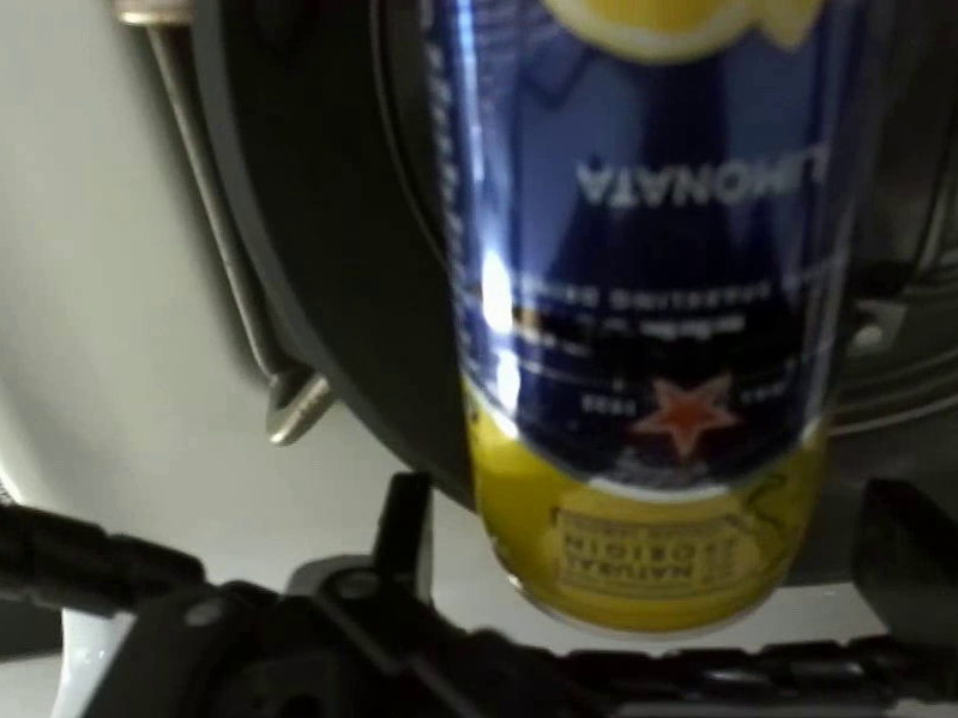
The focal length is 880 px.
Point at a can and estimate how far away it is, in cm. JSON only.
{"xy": [654, 114], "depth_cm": 8.7}
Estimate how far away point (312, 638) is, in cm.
11.4
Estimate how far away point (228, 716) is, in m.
0.10
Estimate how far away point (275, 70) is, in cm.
11.9
